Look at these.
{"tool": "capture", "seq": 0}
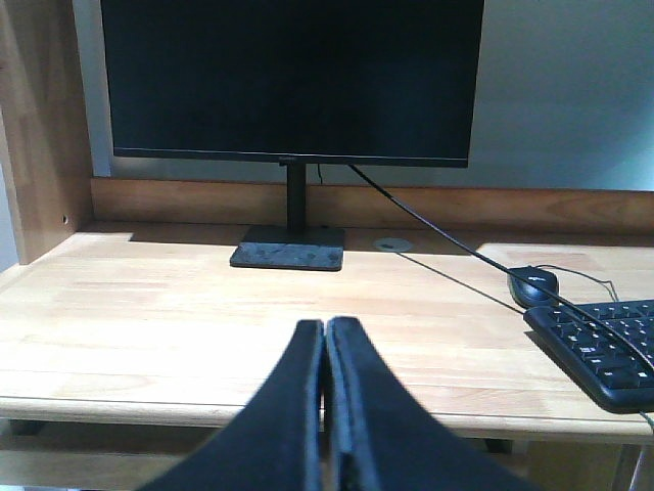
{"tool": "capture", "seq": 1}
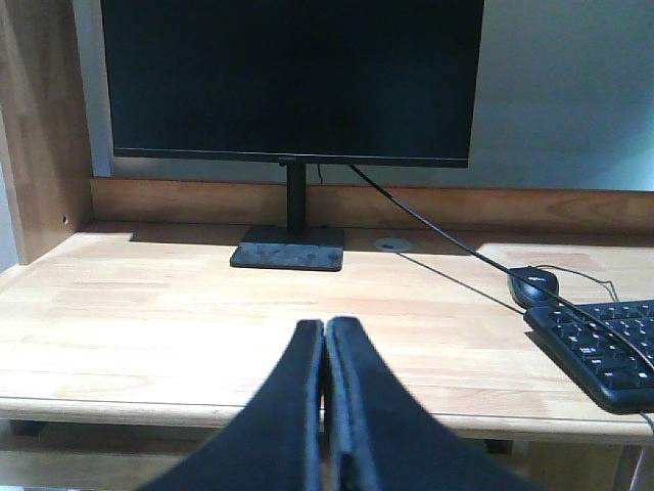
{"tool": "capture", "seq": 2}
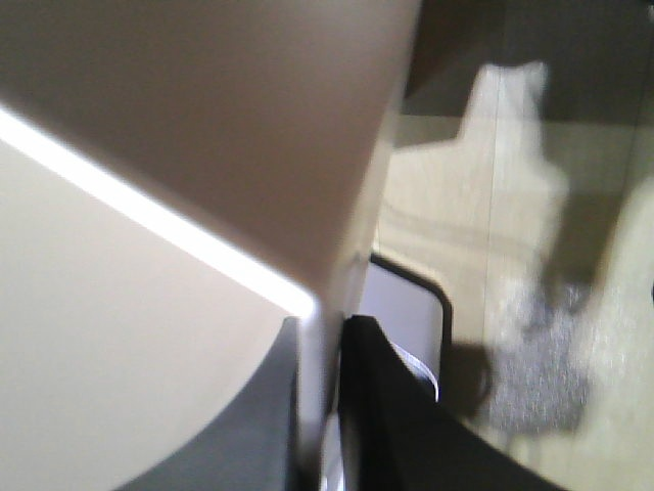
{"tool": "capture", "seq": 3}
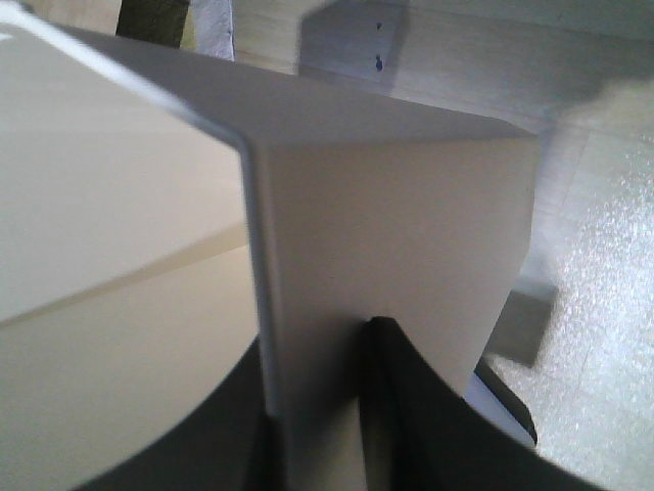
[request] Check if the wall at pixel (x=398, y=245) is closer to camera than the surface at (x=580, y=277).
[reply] Yes.
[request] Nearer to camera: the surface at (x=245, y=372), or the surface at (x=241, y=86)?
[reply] The surface at (x=245, y=372).
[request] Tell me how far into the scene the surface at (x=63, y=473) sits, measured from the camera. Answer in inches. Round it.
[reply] 10 inches.
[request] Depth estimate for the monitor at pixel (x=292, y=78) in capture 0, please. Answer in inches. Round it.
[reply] 29 inches.
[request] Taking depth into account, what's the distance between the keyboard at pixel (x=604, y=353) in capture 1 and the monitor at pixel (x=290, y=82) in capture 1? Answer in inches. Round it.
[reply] 21 inches.
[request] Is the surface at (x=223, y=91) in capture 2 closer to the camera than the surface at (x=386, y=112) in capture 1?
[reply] Yes.
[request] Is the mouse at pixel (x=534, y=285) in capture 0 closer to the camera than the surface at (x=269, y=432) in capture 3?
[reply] No.
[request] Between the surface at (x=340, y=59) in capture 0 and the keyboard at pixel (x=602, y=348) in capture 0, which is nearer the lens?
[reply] The keyboard at pixel (x=602, y=348) in capture 0.
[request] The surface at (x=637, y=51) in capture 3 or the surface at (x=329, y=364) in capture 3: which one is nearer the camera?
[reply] The surface at (x=329, y=364) in capture 3.
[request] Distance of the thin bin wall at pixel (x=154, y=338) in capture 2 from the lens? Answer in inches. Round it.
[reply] 10 inches.
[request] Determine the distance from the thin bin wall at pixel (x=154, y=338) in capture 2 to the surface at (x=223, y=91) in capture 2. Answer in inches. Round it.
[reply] 6 inches.
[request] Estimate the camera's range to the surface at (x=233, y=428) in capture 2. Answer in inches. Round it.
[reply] 3 inches.
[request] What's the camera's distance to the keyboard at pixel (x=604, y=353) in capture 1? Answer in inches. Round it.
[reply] 20 inches.
